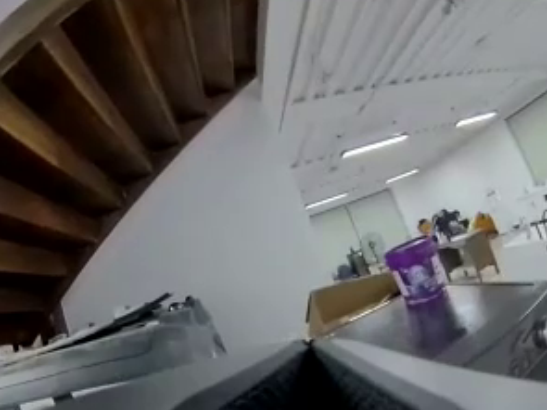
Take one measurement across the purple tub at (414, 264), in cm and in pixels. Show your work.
Physical size: about 13.7 cm
Edges: (396, 281), (439, 263)
Apparent size = sqrt((439 - 396)^2 + (281 - 263)^2) = 47 px
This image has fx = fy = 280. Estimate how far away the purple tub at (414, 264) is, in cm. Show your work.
Distance = focal length * physical size / apparent size = 280 * 13.7 / 47 = 81.6 cm
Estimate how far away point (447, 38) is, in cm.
235.0
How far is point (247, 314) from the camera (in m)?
1.66
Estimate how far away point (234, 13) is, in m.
1.42
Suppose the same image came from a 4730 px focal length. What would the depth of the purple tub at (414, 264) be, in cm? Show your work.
Distance = focal length * physical size / apparent size = 4730 * 13.7 / 47 = 1378.7 cm
